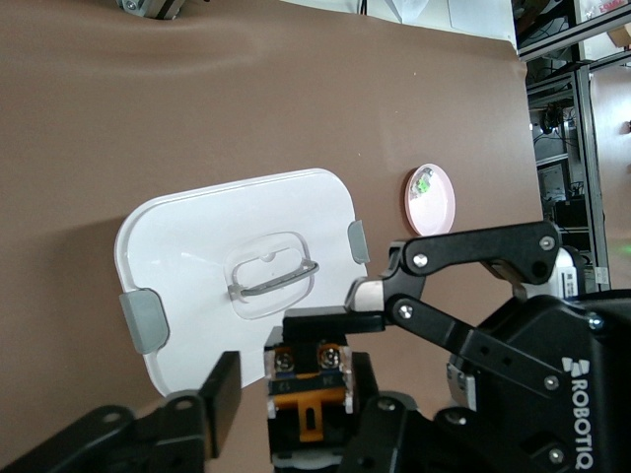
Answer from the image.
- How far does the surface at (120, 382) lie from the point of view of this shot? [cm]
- about 50.7cm
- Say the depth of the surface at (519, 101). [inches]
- about 49.7in
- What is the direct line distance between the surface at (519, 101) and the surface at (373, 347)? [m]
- about 0.994m
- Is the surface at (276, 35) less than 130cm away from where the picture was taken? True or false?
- true
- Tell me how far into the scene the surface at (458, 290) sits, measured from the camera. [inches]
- about 39.5in
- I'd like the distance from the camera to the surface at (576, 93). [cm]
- about 176.9cm
